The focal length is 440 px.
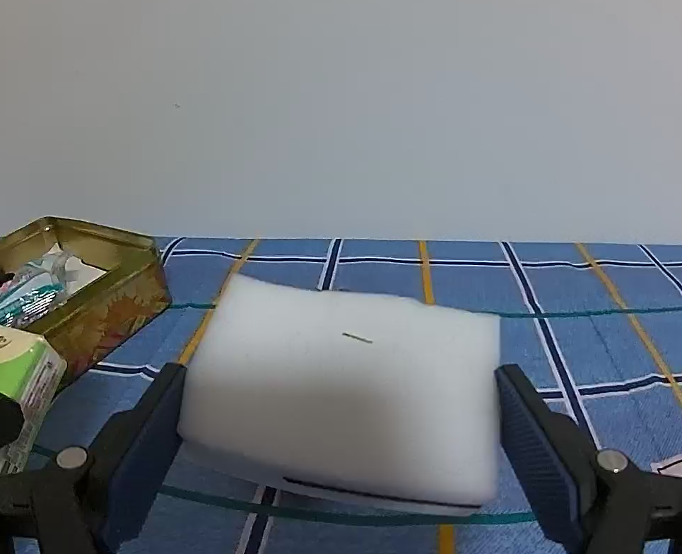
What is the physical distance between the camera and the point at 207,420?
0.387 feet

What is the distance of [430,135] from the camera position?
357 millimetres

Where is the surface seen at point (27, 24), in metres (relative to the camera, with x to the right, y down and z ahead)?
(-0.366, -0.280, 0.334)

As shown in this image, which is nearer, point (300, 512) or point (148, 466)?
point (148, 466)

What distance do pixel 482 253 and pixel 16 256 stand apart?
441 millimetres

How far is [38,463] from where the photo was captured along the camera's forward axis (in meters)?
0.185

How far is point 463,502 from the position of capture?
107 millimetres

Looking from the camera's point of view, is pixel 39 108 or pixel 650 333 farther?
pixel 39 108

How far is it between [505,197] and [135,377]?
34.0 centimetres

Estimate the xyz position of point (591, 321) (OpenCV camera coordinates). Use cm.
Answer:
(18.5, 3.7, 28.2)

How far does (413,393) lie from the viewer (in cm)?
12.3

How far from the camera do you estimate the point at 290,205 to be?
409mm

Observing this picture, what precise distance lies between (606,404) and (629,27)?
0.317 meters

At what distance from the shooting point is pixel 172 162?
0.404 meters

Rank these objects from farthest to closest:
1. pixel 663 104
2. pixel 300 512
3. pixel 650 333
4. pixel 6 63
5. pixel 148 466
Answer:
pixel 6 63 > pixel 663 104 > pixel 650 333 > pixel 300 512 > pixel 148 466

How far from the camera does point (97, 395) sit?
0.783 ft

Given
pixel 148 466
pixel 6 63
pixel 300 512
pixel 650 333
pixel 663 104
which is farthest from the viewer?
pixel 6 63

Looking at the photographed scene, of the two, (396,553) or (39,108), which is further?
(39,108)

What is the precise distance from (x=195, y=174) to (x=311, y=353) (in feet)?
1.088

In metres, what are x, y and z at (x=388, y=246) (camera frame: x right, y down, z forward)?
(0.044, -0.028, 0.398)

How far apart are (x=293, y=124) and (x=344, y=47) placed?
83 mm

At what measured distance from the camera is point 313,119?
1.197ft

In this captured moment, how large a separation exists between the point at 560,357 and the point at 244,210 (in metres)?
0.314
